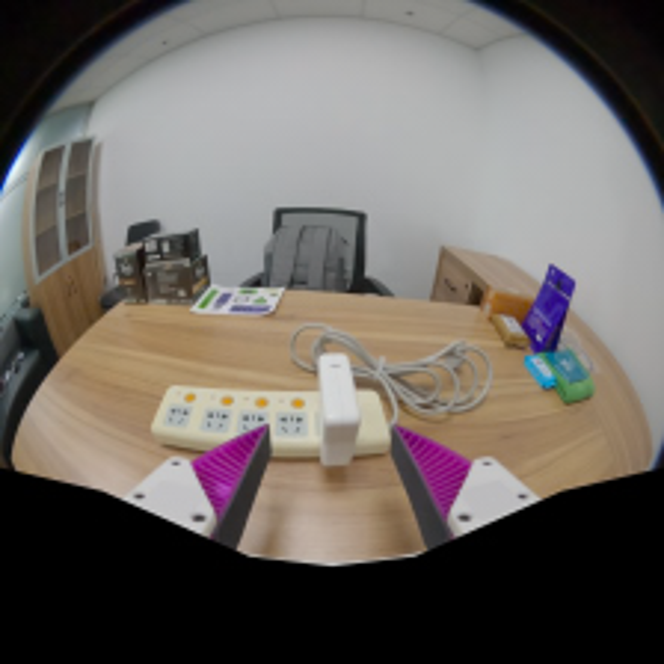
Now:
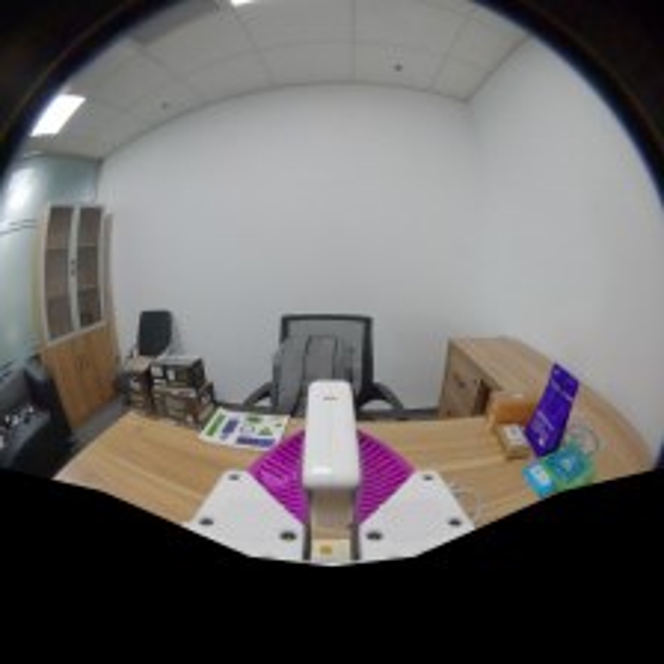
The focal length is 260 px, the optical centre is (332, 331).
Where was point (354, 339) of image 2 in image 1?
[348, 231]
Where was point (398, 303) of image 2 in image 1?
[392, 209]
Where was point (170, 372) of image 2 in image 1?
[165, 244]
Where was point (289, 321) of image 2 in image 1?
[282, 213]
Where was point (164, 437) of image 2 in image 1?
[154, 316]
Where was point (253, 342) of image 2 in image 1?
[242, 243]
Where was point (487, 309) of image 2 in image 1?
[480, 228]
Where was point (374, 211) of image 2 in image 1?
[374, 121]
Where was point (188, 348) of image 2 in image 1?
hidden
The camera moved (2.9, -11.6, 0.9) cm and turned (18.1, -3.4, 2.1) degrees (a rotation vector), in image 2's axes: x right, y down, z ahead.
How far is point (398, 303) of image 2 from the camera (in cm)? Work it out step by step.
In image 1: (392, 209)
Lens distortion: too large to triangulate
Depth: about 162.8 cm
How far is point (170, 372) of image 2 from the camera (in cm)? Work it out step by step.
In image 1: (165, 244)
Lens distortion: too large to triangulate
Depth: about 50.2 cm
